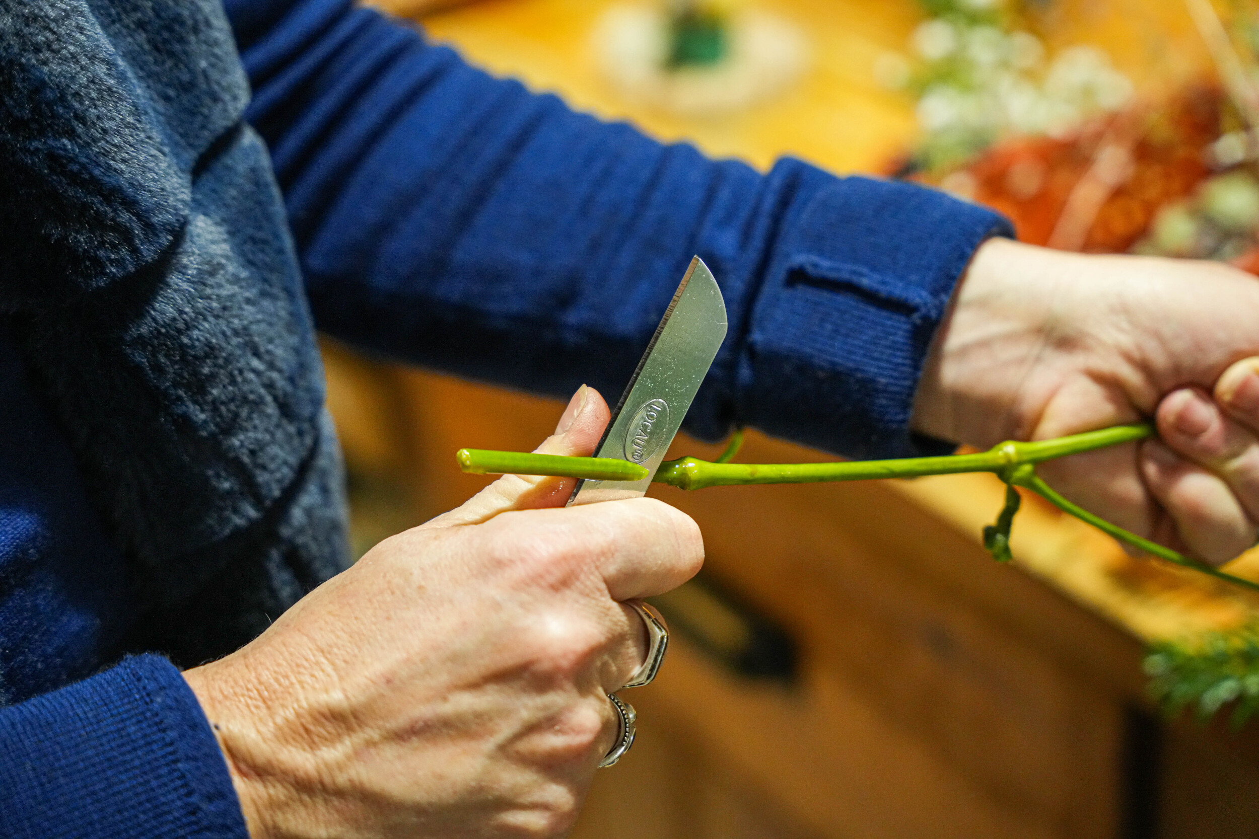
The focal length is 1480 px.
Depth reading at the silver ring at 652,644? Measure in metres. Use a full sentence.
The distance from the camera to the silver ring at 652,644 is 0.343 m.

Is the ribbed sweater cuff at 857,313 less than 0.8 m out from the lens?
Yes.

What's the z-distance of the surface at 84,252 from the camera? Measure in metres. Use a full sentence.
In camera coordinates, the surface at 84,252 has a depth of 0.329 m.

Please tell me the depth of the green stem at 890,467 as seen from the camera. Measure in metres. Use a full sentence.
The estimated depth of the green stem at 890,467 from the camera is 0.378 m.

What is the Euclidean distance between the silver ring at 652,644 and the green stem at 890,467? Measure in metres. Use a full sentence.
A straight line from the silver ring at 652,644 to the green stem at 890,467 would be 0.081 m long.

Determine whether the surface at 1205,508 or the surface at 167,72 is closer to the camera. Use a full sentence.
Weighing the surface at 1205,508 against the surface at 167,72 for camera distance, the nearer is the surface at 167,72.

Guess how far the folding knife at 661,385 is from the lens. Measure in metres. Use a full sentence.
Seen from the camera, the folding knife at 661,385 lies at a depth of 0.346 m.

From the camera, how far is the surface at 71,526? Measure in metres. Answer in a sentence.
The distance from the camera to the surface at 71,526 comes out to 0.353 m.

